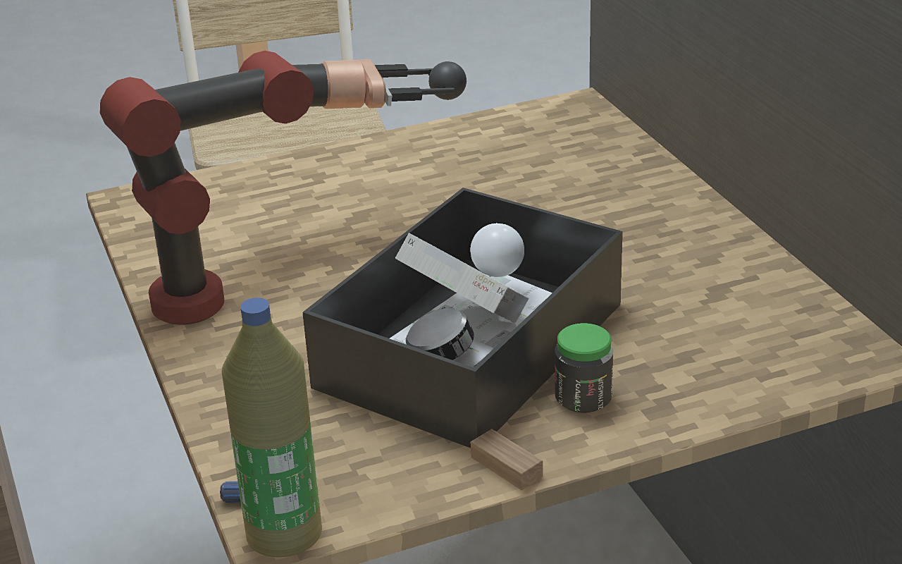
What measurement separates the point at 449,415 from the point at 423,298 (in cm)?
32.9

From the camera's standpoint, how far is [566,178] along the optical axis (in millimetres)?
2394

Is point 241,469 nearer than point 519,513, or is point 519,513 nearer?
point 241,469

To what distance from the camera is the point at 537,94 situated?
14.950 ft

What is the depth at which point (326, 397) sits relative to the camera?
1908 mm

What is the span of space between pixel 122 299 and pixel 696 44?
1847 mm

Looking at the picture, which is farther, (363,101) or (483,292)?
(363,101)

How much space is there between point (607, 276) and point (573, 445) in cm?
29.6

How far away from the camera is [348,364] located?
1862mm

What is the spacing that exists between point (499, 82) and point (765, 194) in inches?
98.89

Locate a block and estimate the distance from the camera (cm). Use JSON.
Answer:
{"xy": [507, 459], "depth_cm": 174.7}

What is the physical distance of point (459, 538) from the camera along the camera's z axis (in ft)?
9.331

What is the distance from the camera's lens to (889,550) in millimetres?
2102

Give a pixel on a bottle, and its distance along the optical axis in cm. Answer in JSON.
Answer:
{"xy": [271, 436], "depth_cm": 156.4}

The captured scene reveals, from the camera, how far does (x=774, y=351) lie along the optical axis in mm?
1959

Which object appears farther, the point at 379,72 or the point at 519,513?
the point at 379,72

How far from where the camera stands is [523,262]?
212.5 centimetres

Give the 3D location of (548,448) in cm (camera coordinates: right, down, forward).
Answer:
(12.0, 20.5, 180.2)

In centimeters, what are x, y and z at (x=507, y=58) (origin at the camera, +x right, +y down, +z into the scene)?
(18.4, -73.4, 480.1)
